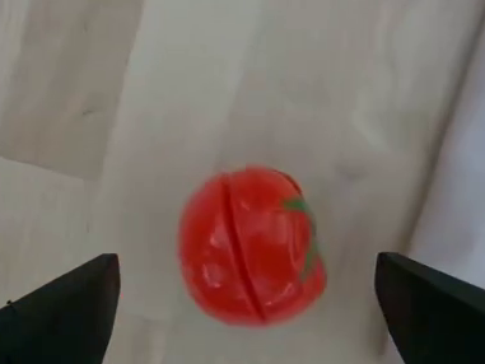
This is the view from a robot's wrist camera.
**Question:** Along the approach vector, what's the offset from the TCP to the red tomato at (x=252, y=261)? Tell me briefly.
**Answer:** About 12 millimeters, forward only.

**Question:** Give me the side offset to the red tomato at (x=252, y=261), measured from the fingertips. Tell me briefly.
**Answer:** About 3 millimeters to the right.

